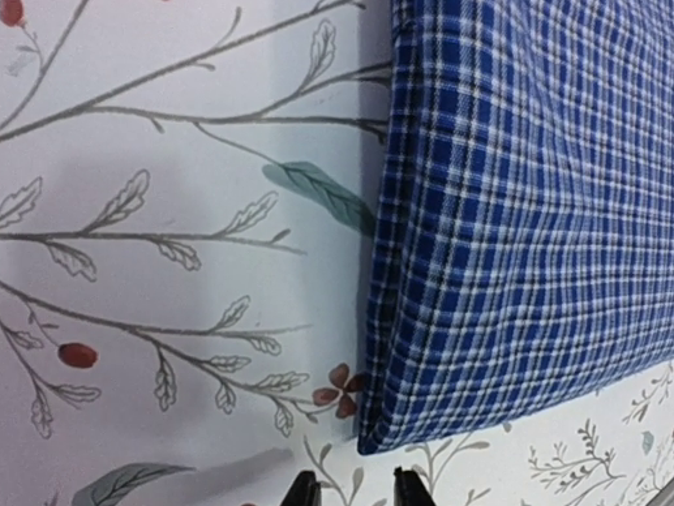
How far away from the viewer does the point at (x=157, y=356) sit in millimetres?
Its depth is about 86 mm.
Guess how far the shirt at pixel (x=557, y=191) is from the lens. [millimetres]
I'd estimate 92 mm.
the depth at the point at (x=224, y=371) in millimetres?
Maybe 93 mm.
